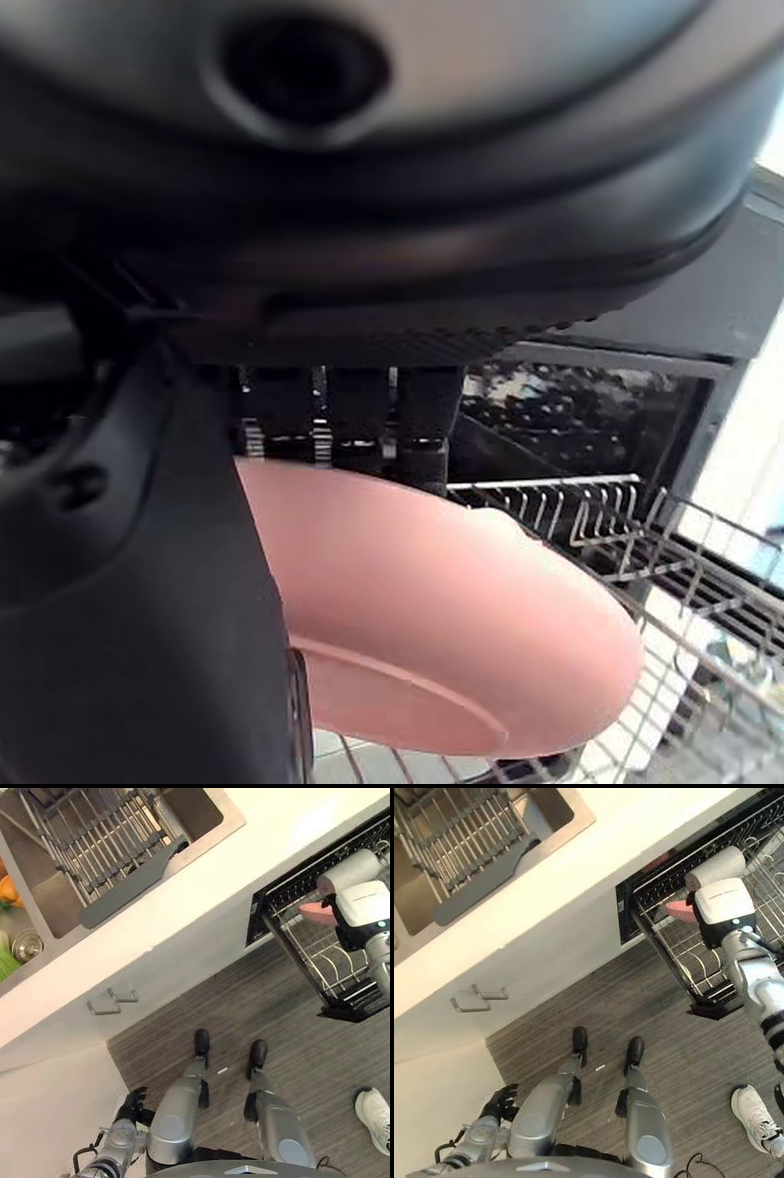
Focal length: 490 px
Let me know the depth of the spot at (292, 752). [mm] Digits only.
=> 80
What's the z-distance of the spot at (742, 65) from the camera, in mm? Digits only.
=> 48
If I drew a straight line from the spot at (220, 460) to the spot at (292, 752), how long would it be, in mm? Digits only.
=> 55
Give me the range from the camera to the spot at (732, 343). [mm] Digits only.
=> 470
How much larger is the depth of the spot at (685, 552) than that of the spot at (220, 460), in mm? Digits only.
=> 435
What's the difference between how far the spot at (293, 590) is and how far the spot at (412, 296) is from the camera, in mm? Digits only.
=> 32
Could you tell me how far apart the spot at (412, 296) and the spot at (742, 65) really are, in mm? Digits only.
=> 37
